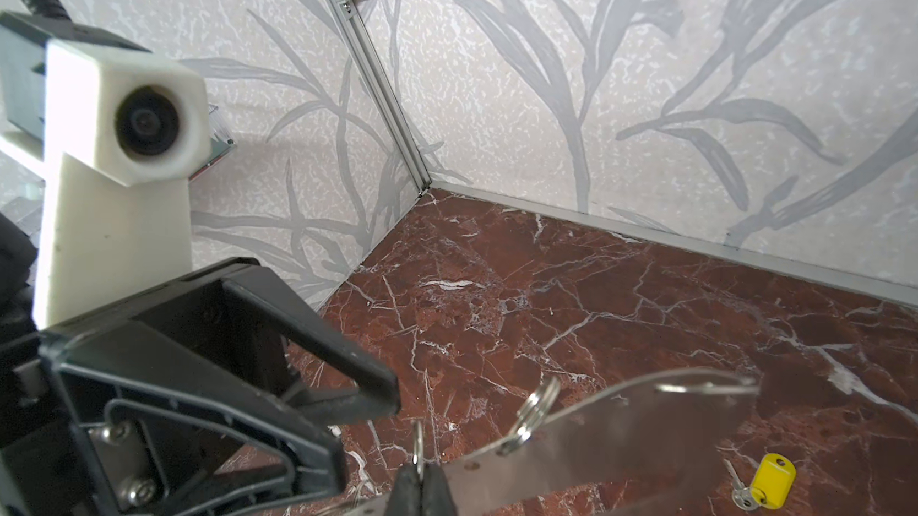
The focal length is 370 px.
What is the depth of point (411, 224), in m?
0.791
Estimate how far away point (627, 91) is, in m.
0.458
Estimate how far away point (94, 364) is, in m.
0.097
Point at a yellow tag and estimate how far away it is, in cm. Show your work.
Pixel: (776, 476)
Opposite edges: (761, 505), (784, 457)
Size in pixels = √((784 - 761)² + (505 - 457)²) = 53 px
Actual size ≈ 4.8 cm
Distance from the camera = focal length × actual size / size in pixels = 370 × 4.8 / 53 = 33.5 cm
